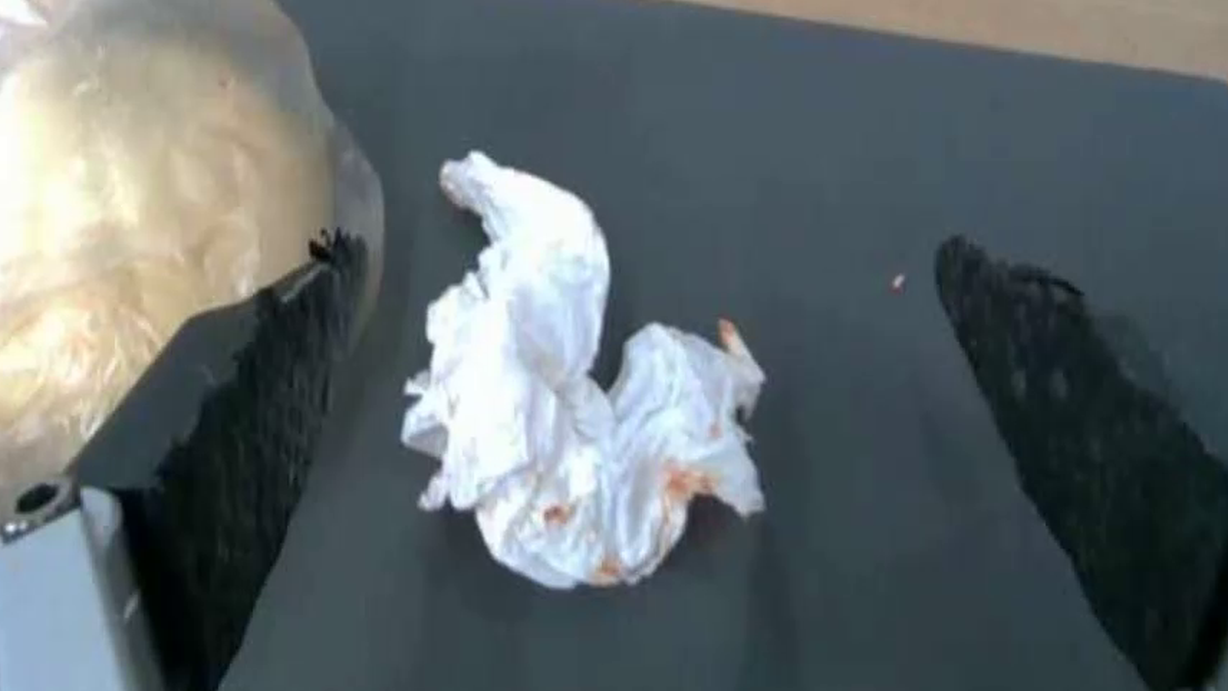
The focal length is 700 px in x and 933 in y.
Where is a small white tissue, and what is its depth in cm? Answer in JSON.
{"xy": [576, 474], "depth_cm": 12.9}
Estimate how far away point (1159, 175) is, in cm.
22.2
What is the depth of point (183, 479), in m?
0.075
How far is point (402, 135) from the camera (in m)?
0.191
